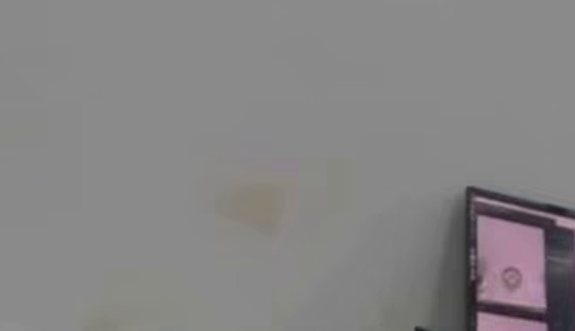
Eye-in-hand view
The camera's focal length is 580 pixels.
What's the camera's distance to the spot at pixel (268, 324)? 28.6 inches
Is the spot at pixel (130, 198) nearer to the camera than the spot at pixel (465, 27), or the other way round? the spot at pixel (130, 198)
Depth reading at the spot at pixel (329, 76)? 30.3 inches
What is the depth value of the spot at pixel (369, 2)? 31.1 inches
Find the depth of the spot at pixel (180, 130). 28.0 inches
